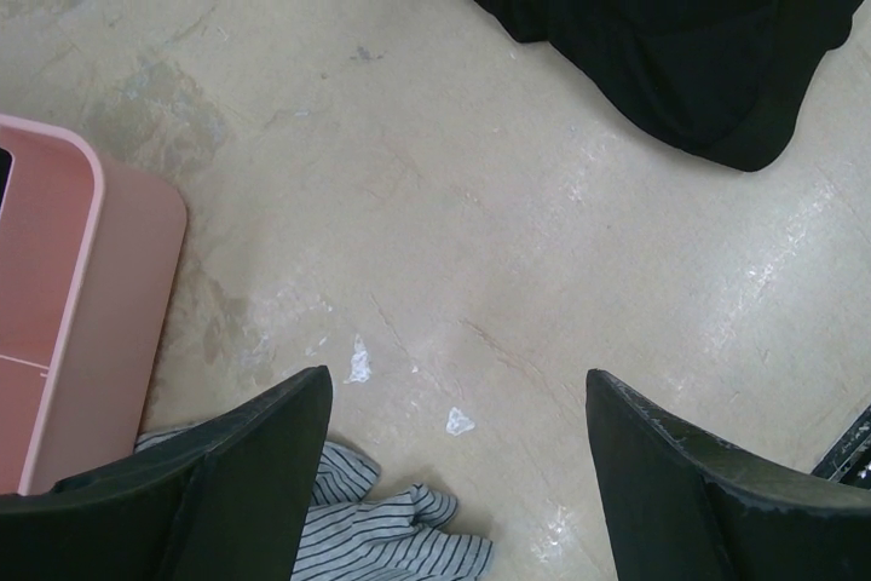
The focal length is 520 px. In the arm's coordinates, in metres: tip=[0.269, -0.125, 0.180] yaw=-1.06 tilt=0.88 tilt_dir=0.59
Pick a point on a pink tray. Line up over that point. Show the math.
Pink tray: pixel (59, 347)
Spot straight below the gripper: (494, 342)
Offset right in the image ≈ -0.200 m
Offset up in the image ≈ -0.001 m
Image right, in the arm's axes = (cos(yaw), sin(yaw)) = (cos(-1.06), sin(-1.06)) = (0.489, -0.872)
Image up, in the arm's axes = (-sin(yaw), cos(yaw)) = (0.872, 0.489)
Move = offset right × image right + offset up × image up = -0.200 × (0.489, -0.872) + (-0.001) × (0.872, 0.489) = (-0.099, 0.174) m
Target = tip + move = (0.269, -0.125) + (-0.099, 0.174) = (0.170, 0.049) m
Length of the move = √((-0.099)² + 0.174²) = 0.200 m
Lined up already (within 0.02 m)? 0.200 ≥ 0.02, so no
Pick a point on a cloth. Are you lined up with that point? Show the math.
Cloth: pixel (370, 541)
Spot straight below the gripper: (494, 342)
Offset right in the image ≈ -0.067 m
Offset up in the image ≈ -0.111 m
Image right, in the arm's axes = (cos(yaw), sin(yaw)) = (cos(-1.06), sin(-1.06)) = (0.489, -0.872)
Image up, in the arm's axes = (-sin(yaw), cos(yaw)) = (0.872, 0.489)
Move = offset right × image right + offset up × image up = -0.067 × (0.489, -0.872) + (-0.111) × (0.872, 0.489) = (-0.130, 0.004) m
Target = tip + move = (0.269, -0.125) + (-0.130, 0.004) = (0.139, -0.121) m
Length of the move = √((-0.130)² + 0.004²) = 0.130 m
Lined up (within 0.02 m)? 0.130 ≥ 0.02, so no
